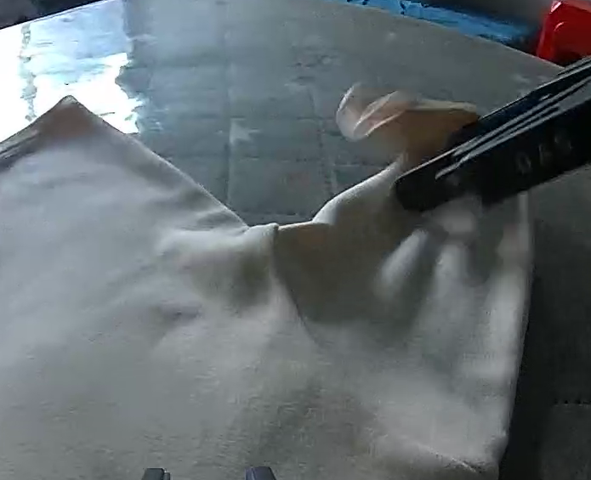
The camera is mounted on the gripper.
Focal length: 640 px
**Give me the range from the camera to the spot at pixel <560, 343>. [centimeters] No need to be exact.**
23

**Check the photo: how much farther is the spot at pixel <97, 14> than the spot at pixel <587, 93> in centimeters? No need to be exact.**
43

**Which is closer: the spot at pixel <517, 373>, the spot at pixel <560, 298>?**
spot at pixel <517, 373>

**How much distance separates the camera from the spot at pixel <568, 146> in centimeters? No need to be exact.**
20

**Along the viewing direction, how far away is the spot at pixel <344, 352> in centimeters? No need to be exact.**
21

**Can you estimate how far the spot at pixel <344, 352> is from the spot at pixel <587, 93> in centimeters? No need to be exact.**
12

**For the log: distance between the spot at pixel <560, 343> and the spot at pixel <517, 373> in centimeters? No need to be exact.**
4

